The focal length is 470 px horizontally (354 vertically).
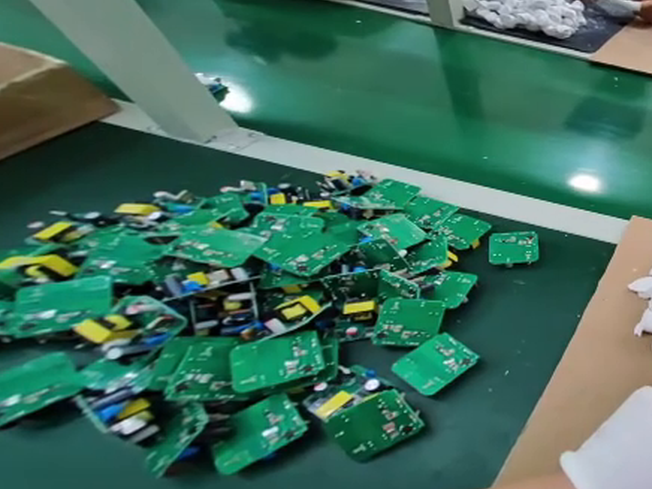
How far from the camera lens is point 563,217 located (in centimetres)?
44.1

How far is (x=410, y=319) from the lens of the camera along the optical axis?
1.307 ft

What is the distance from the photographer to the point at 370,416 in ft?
1.177

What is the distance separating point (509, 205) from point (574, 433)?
0.273 metres

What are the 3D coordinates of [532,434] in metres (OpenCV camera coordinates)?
(0.113, 0.174, 0.327)

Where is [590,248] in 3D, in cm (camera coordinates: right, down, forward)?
(19.8, 1.2, 40.9)

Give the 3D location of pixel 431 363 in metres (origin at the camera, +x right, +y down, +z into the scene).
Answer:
(0.059, 0.113, 0.376)

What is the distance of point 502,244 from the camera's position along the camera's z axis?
16.92 inches

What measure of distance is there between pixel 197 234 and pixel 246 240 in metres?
0.026

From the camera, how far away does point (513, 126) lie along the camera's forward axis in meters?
1.130

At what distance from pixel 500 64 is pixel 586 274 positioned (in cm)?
61.1

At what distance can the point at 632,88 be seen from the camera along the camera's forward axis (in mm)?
654

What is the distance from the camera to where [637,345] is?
0.327m

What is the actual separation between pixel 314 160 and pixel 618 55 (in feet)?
1.612

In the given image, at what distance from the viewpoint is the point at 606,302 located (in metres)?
0.364

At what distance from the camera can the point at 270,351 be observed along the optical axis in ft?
1.336
